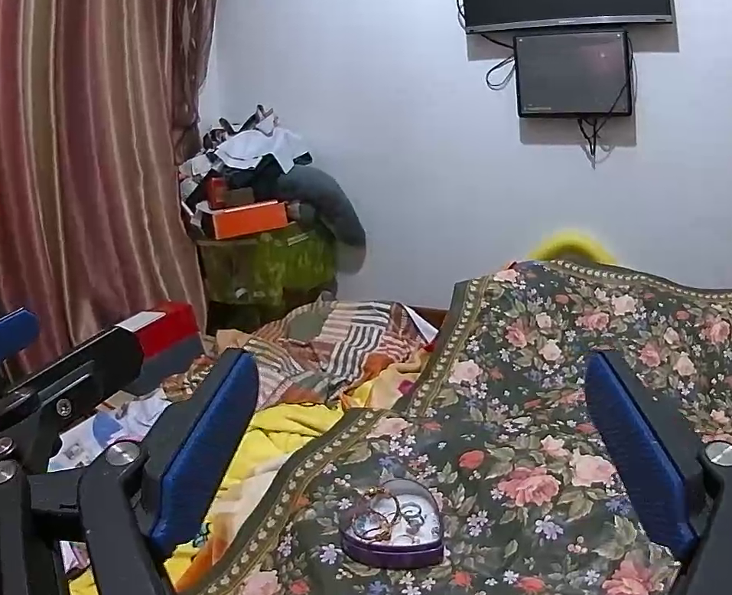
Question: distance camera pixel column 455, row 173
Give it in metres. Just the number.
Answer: 1.717

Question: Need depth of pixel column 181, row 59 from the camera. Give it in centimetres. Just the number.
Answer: 192.4

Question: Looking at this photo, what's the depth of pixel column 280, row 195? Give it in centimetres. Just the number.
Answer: 176.1

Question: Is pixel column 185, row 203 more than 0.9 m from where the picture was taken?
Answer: yes

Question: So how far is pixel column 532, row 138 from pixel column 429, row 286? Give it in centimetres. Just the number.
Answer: 74.2

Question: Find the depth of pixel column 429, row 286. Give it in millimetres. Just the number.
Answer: 1954

